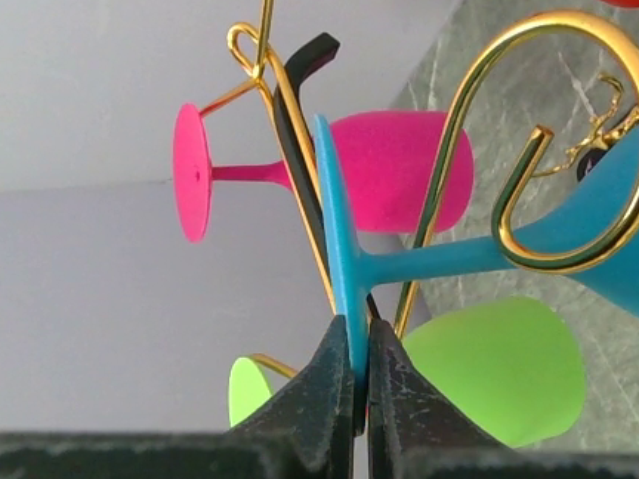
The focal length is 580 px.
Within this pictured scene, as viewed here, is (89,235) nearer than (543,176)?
No

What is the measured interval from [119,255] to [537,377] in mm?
428

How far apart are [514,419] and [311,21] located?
374 millimetres

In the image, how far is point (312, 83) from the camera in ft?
1.90

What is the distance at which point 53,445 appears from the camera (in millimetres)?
35

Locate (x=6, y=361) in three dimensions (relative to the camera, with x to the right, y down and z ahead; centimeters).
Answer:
(-25.9, 10.2, 50.0)

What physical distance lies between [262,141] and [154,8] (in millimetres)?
213

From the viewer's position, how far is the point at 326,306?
62.6cm

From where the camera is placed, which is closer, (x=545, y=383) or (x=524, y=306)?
(x=545, y=383)

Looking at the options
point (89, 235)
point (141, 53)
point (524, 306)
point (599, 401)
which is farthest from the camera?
point (89, 235)

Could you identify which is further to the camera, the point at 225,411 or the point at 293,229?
the point at 293,229

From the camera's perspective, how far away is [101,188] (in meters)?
0.61

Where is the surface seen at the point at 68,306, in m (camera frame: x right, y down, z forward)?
(-0.225, 0.061, 0.539)

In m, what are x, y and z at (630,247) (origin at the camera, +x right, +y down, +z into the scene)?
(0.070, 0.002, 0.124)

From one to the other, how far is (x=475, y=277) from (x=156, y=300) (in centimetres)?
30.8

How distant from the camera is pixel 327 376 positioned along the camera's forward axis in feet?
0.32

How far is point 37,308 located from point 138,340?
90mm

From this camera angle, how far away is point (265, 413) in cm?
8.5

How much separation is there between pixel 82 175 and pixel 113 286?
0.12 meters

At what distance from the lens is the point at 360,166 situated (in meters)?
0.34

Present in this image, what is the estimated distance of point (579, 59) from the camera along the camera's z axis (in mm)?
420

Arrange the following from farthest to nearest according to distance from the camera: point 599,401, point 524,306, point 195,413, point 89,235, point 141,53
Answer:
point 89,235
point 195,413
point 141,53
point 599,401
point 524,306

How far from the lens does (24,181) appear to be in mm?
568
